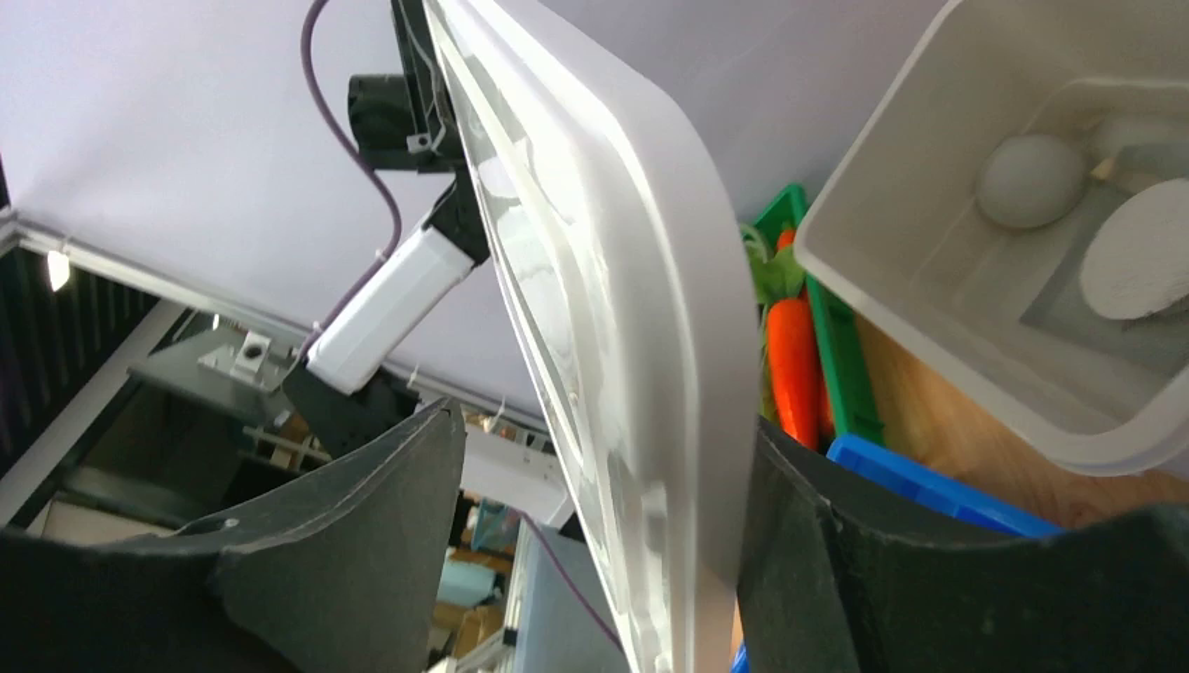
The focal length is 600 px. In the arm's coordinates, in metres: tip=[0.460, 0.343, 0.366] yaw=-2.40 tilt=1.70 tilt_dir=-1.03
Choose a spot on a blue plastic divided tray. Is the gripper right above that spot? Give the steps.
Blue plastic divided tray: pixel (906, 477)
Where the gripper would land: below the image
Gap right in the image ~ -0.052 m
Gap up in the image ~ 0.132 m
Image right, in the arm's axes = (cos(yaw), sin(yaw)) = (cos(-2.40), sin(-2.40)) = (-0.737, -0.675)
Image up, in the arm's axes = (-sin(yaw), cos(yaw)) = (0.675, -0.737)
Move = gap right * image right + gap up * image up = -0.052 * (-0.737, -0.675) + 0.132 * (0.675, -0.737) = (0.127, -0.062) m
Goal = tip + move = (0.460, 0.343) + (0.127, -0.062) = (0.587, 0.281) m
Length of the move = sqrt(0.127**2 + (-0.062)**2) = 0.141 m
Lined up (within 0.02 m)? 0.141 >= 0.02, so no
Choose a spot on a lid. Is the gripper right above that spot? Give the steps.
Lid: pixel (609, 218)
Where the gripper would land: below the image
Gap right in the image ~ 0.063 m
Gap up in the image ~ -0.035 m (measured in the arm's xy plane; from this camera angle, the point appears above the landing spot)
Image right, in the arm's axes = (cos(yaw), sin(yaw)) = (cos(-2.40), sin(-2.40)) = (-0.737, -0.675)
Image up, in the arm's axes = (-sin(yaw), cos(yaw)) = (0.675, -0.737)
Move = gap right * image right + gap up * image up = 0.063 * (-0.737, -0.675) + (-0.035) * (0.675, -0.737) = (-0.070, -0.017) m
Goal = tip + move = (0.460, 0.343) + (-0.070, -0.017) = (0.390, 0.326) m
Length of the move = sqrt((-0.070)**2 + (-0.017)**2) = 0.072 m
Lined up (within 0.02 m)? 0.072 >= 0.02, so no
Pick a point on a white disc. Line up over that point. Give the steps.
White disc: pixel (1133, 276)
Where the gripper would land: below the image
Gap right in the image ~ 0.104 m
Gap up in the image ~ 0.196 m
Image right, in the arm's axes = (cos(yaw), sin(yaw)) = (cos(-2.40), sin(-2.40)) = (-0.737, -0.675)
Image up, in the arm's axes = (-sin(yaw), cos(yaw)) = (0.675, -0.737)
Move = gap right * image right + gap up * image up = 0.104 * (-0.737, -0.675) + 0.196 * (0.675, -0.737) = (0.056, -0.215) m
Goal = tip + move = (0.460, 0.343) + (0.056, -0.215) = (0.516, 0.128) m
Length of the move = sqrt(0.056**2 + (-0.215)**2) = 0.222 m
Lined up already (within 0.02 m)? 0.222 >= 0.02, so no
